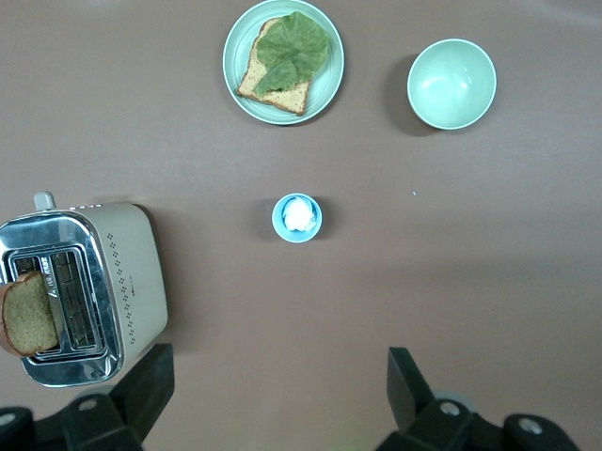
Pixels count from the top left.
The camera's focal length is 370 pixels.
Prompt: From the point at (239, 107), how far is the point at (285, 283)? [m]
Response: 0.319 m

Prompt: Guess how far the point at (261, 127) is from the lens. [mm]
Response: 628 mm

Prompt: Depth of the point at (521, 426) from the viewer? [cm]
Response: 9.8 cm

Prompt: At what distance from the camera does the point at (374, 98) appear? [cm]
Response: 61.3 cm

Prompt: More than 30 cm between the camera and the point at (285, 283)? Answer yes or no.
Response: yes

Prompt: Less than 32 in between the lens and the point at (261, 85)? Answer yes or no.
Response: yes

